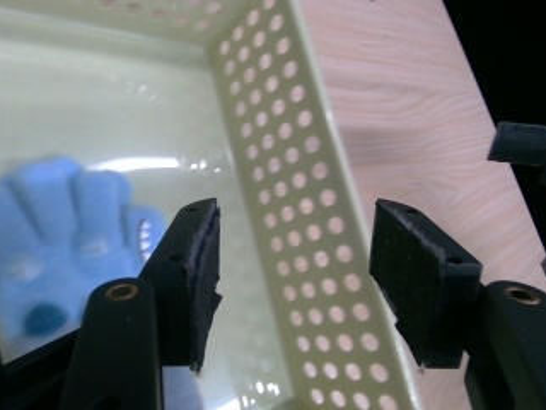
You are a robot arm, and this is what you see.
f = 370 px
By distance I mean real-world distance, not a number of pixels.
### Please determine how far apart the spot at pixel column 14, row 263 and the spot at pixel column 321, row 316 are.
149 millimetres

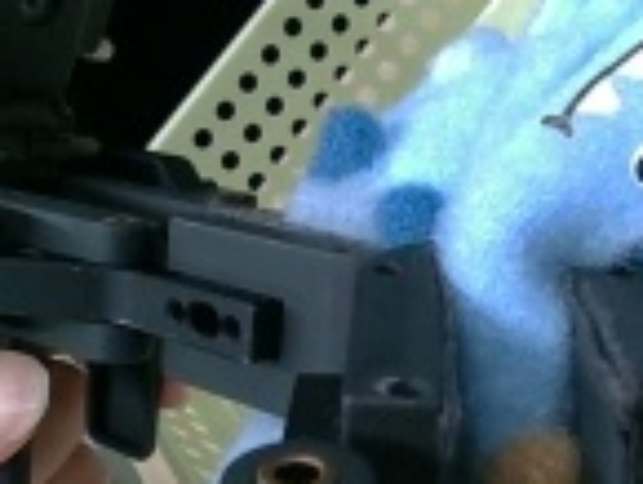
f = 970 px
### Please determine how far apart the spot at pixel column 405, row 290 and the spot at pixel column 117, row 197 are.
91 millimetres

